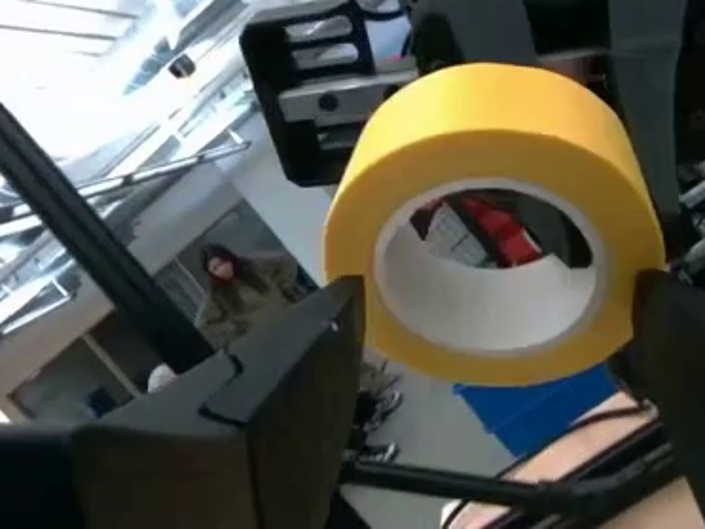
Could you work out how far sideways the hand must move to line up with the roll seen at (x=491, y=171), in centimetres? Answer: Maybe 0.2 centimeters to the left.
